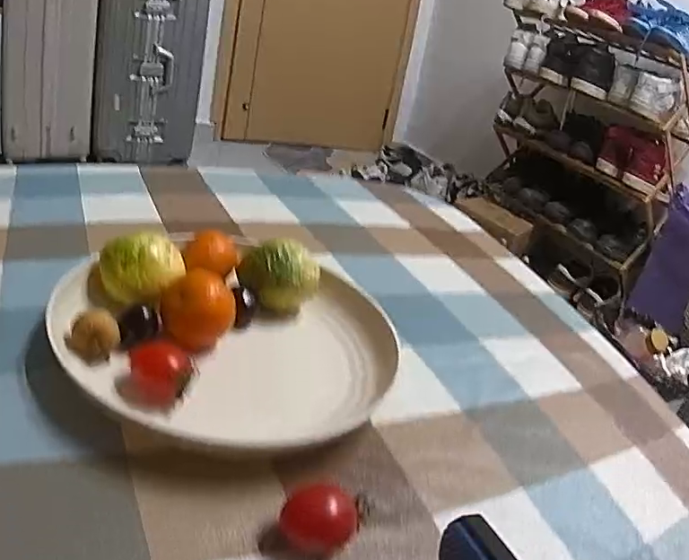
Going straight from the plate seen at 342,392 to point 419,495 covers eight centimetres.
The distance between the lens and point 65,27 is one hundred forty-one centimetres.
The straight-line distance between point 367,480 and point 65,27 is one hundred sixty-seven centimetres.
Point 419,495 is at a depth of twenty-six centimetres.
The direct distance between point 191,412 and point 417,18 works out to two hundred sixty-six centimetres.
